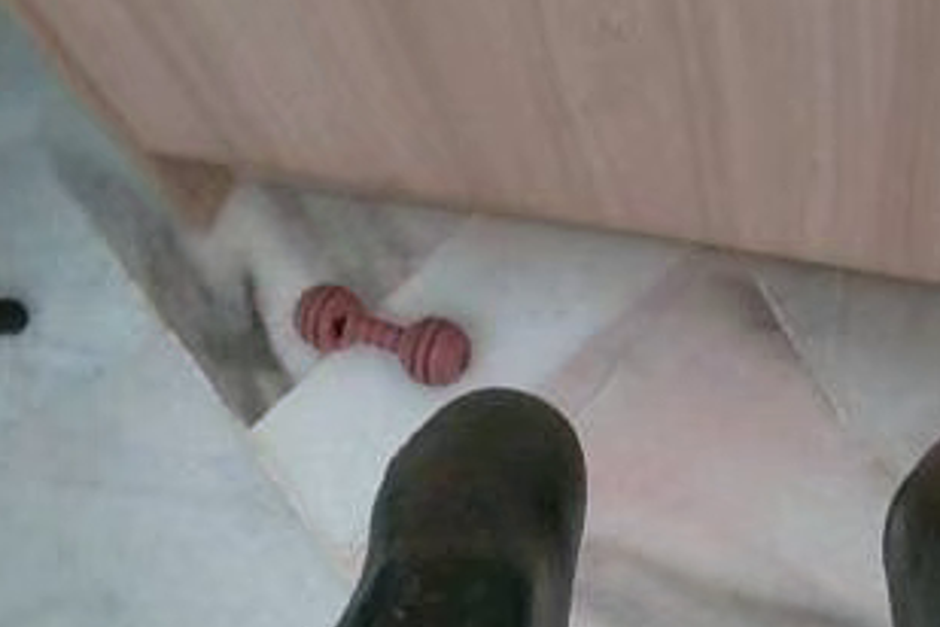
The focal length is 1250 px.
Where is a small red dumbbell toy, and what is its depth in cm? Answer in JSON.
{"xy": [381, 333], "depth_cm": 74.6}
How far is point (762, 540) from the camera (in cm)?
67.8
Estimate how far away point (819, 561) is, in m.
0.670
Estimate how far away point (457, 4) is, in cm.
52.8
